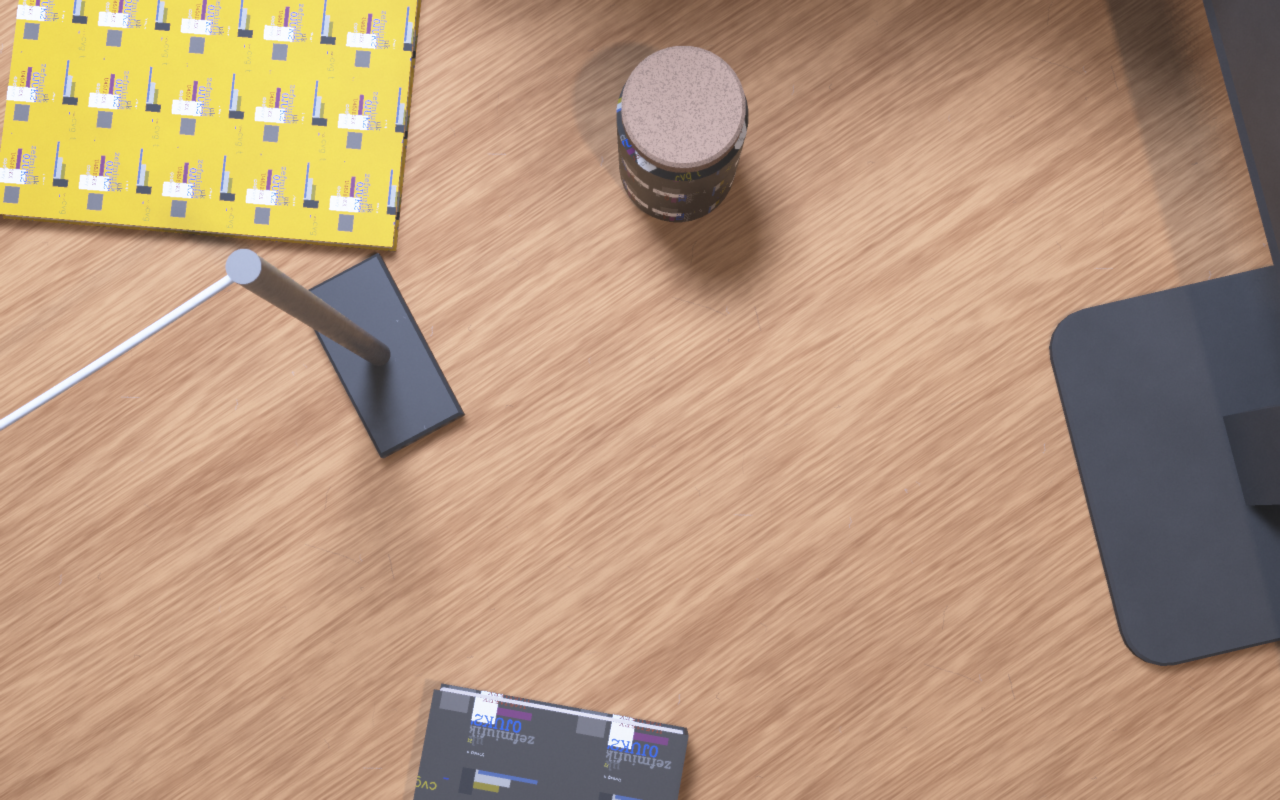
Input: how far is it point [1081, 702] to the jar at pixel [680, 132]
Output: 419 millimeters
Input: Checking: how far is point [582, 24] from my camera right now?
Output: 934 millimeters
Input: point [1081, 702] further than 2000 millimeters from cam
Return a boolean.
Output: false
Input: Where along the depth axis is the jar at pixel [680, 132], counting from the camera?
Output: 789 millimeters
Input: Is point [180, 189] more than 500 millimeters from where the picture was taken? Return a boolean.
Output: true
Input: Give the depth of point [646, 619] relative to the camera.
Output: 904 millimeters
